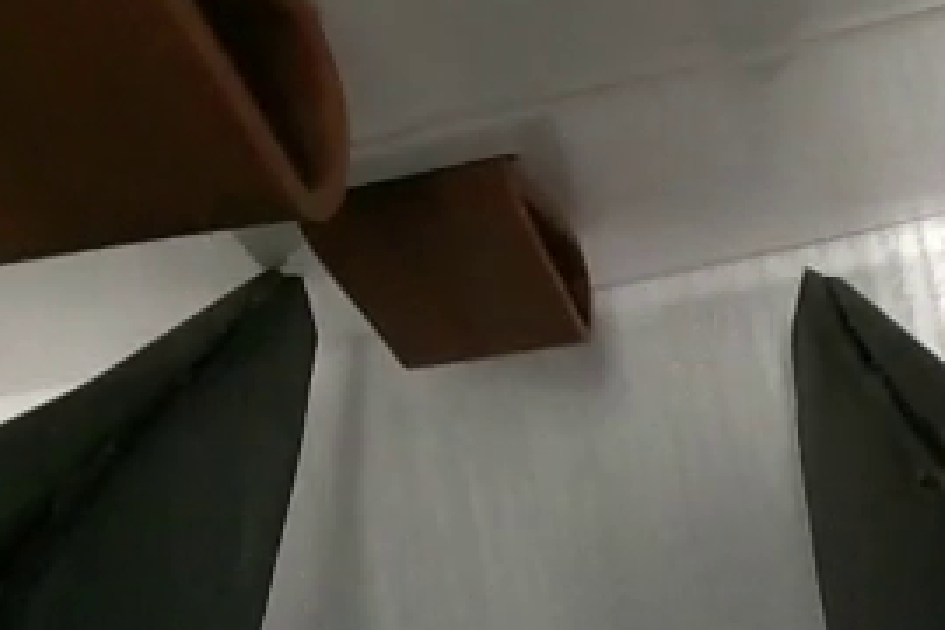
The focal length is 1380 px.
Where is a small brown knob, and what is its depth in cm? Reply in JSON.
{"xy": [456, 260], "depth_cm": 13.4}
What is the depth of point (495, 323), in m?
0.145
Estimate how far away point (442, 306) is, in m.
0.141
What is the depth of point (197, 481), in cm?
10.8
